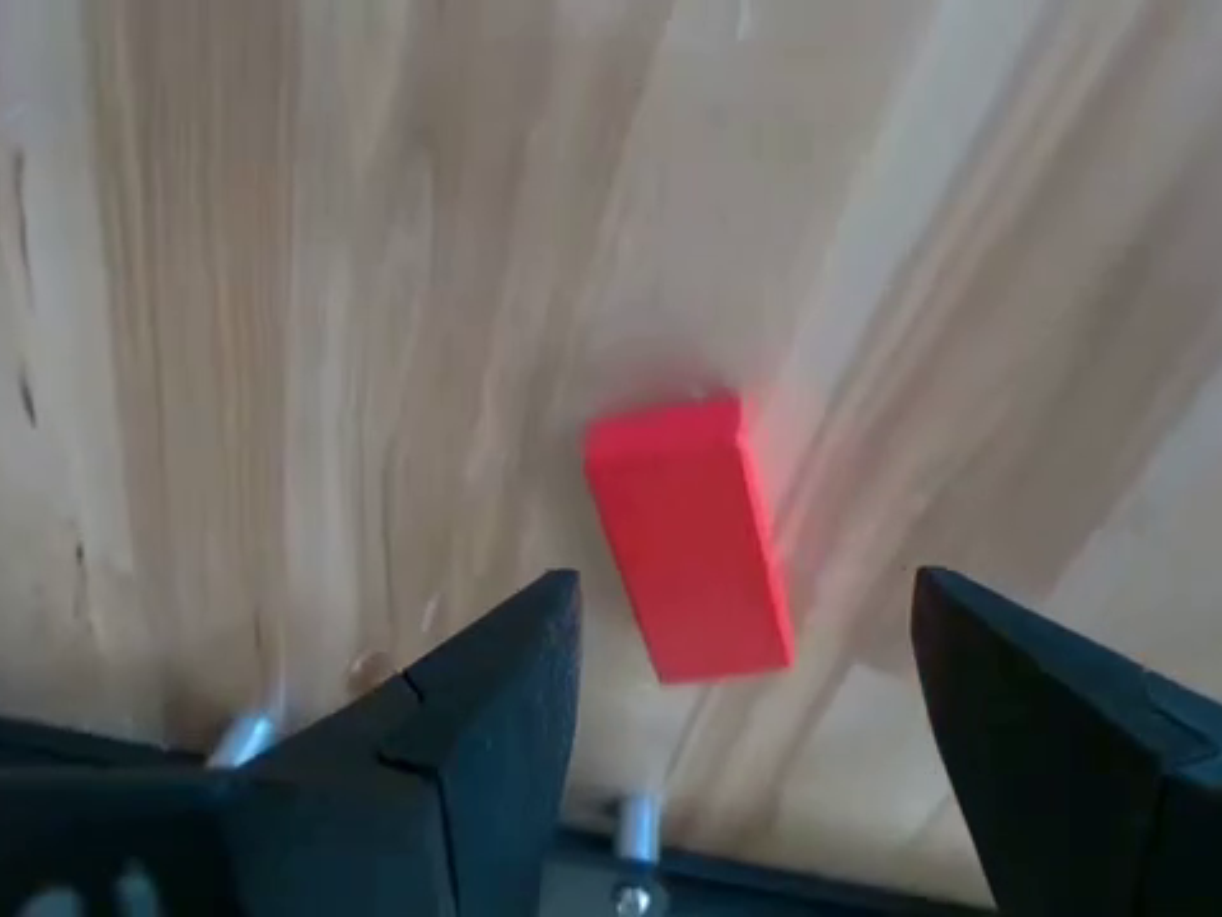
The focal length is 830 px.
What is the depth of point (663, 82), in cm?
12.7
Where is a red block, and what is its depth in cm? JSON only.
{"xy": [688, 538], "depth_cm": 16.3}
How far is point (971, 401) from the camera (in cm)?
15.7
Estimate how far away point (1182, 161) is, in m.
0.13
